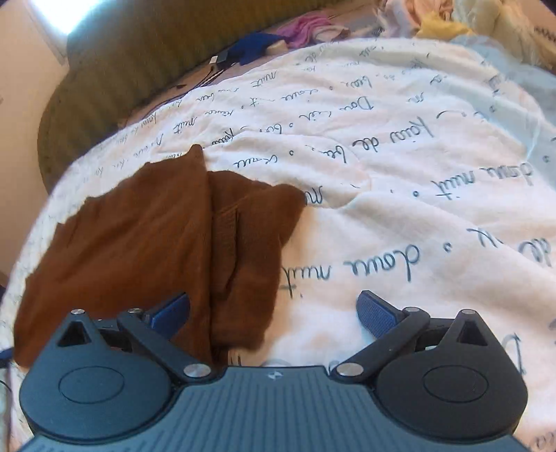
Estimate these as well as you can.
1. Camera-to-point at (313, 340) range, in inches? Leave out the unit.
5.5
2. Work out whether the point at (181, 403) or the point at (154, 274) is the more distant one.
point at (154, 274)
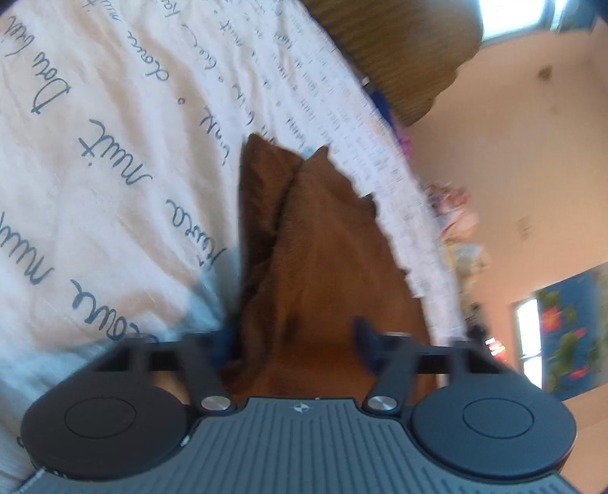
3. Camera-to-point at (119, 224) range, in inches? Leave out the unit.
4.3
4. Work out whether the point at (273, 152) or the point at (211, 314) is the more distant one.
point at (273, 152)
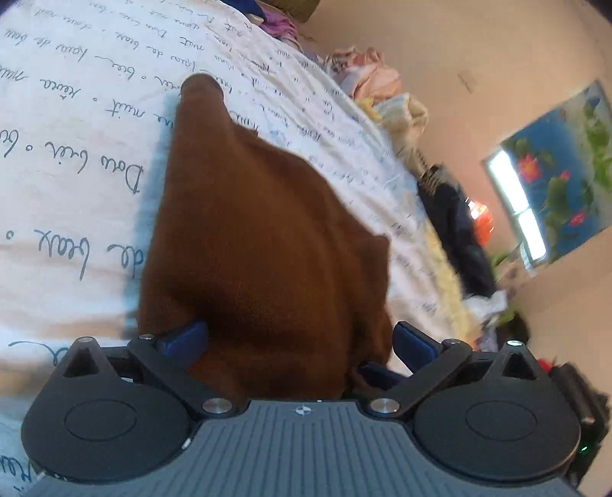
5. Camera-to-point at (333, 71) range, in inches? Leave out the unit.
36.4
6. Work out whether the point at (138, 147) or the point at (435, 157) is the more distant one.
point at (435, 157)
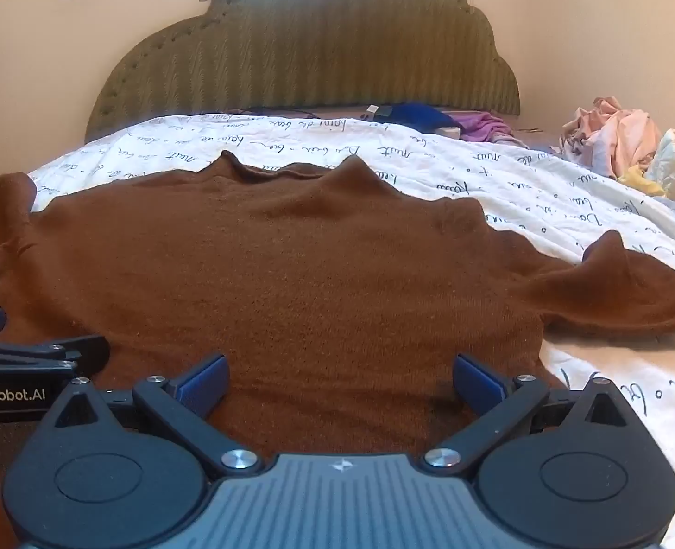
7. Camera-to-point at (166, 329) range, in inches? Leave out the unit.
6.8
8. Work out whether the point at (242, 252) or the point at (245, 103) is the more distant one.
point at (245, 103)
